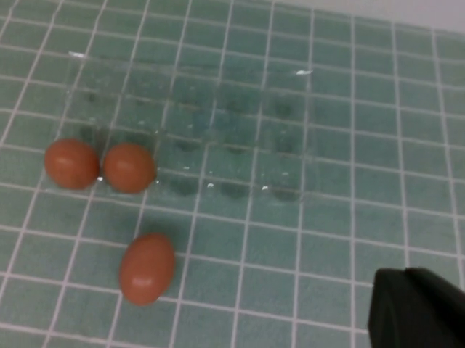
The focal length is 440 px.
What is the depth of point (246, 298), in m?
0.37
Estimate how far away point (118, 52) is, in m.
0.47
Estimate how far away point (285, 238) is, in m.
0.39
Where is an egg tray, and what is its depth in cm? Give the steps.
Location: (179, 112)
Edges: (62, 121), (313, 141)
Size in pixels = √((313 - 62)² + (141 - 121)²) = 252 px
Real size ≈ 24.4 cm
Depth = focal length × real size / size in pixels = 440 × 24.4 / 252 = 42.6 cm
